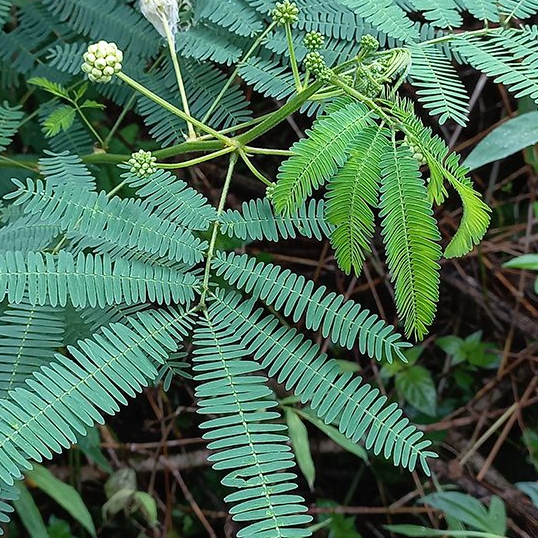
Question: The broad green leaf @ 36,527 vs the green stem @ 217,226, which is nearer the lens? Return JSON.
Answer: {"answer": "green stem"}

Question: Report the depth value at the spot at pixel 31,234. Use cm. Return JSON.
Answer: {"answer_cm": 22.5}

Question: depth of the spot at pixel 507,185
Use cm. Return JSON.
Answer: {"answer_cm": 36.5}

Question: Please estimate how far the green stem @ 217,226 lies from the broad green leaf @ 36,527. Use cm. Return JSON.
Answer: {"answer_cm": 14.4}

